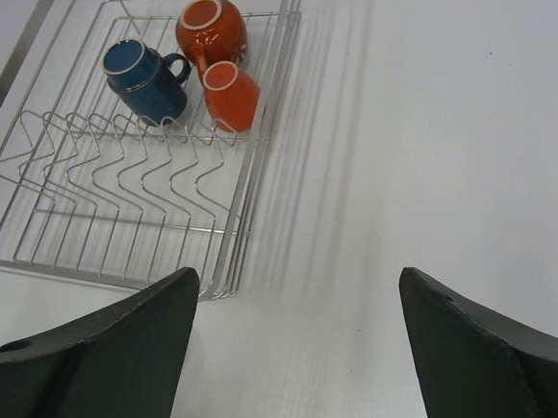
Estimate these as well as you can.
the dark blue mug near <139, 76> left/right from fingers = Left by 0.170 m
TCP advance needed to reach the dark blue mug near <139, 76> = 0.288 m
